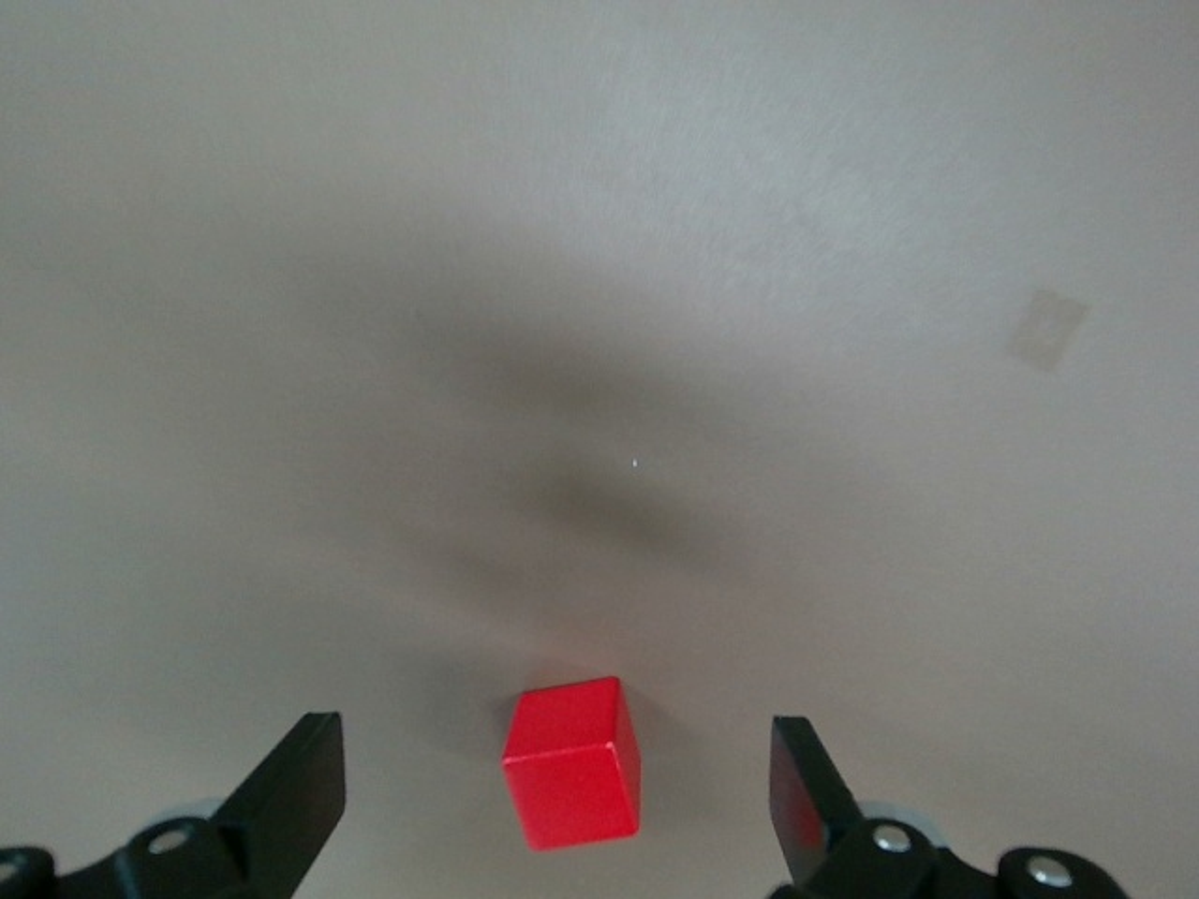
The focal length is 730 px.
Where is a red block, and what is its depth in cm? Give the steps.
Pixel: (572, 761)
Edges: (557, 686), (586, 844)
Apparent size = √((586 − 557)² + (844 − 686)²) = 161 px
True size ≈ 6.4 cm
Depth = focal length × true size ÷ apparent size = 730 × 6.4 ÷ 161 = 29.0 cm
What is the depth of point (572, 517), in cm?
30.3
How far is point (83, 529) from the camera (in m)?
0.312
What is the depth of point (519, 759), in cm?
28.5
